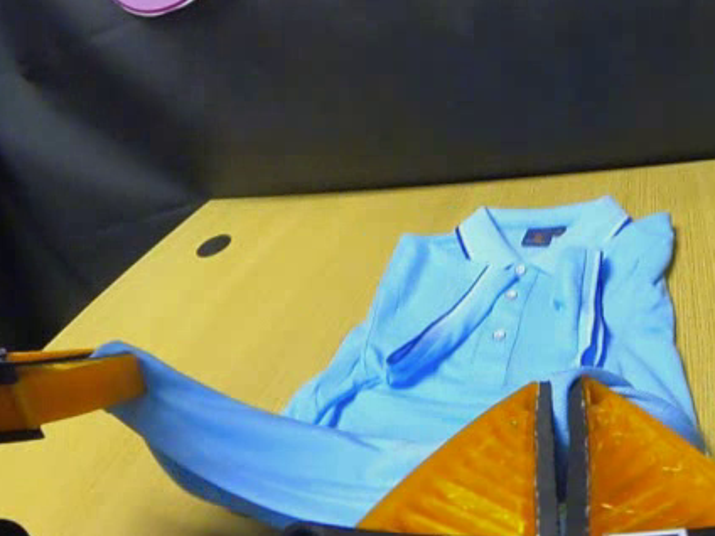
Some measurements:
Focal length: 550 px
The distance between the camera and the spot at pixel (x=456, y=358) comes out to 39.2 centimeters.
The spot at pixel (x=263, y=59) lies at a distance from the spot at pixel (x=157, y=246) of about 34.0 centimeters.
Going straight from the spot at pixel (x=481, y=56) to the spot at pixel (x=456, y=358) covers 34.0 centimeters.
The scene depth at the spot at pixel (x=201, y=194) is 75.6 centimeters.
